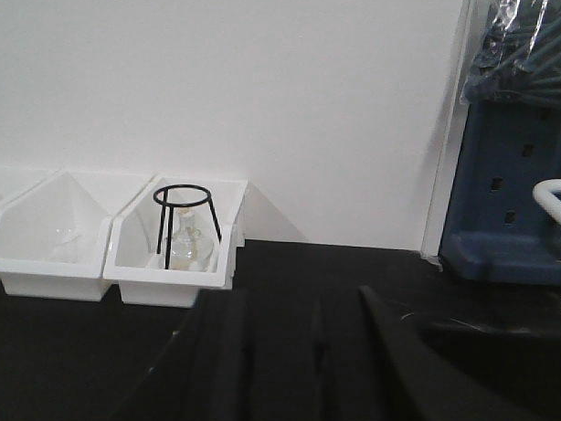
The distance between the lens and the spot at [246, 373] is 8 cm.
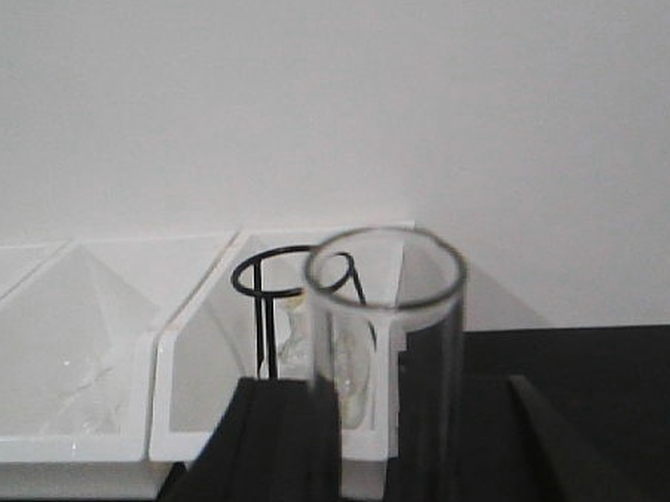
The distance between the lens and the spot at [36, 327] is 60 cm.
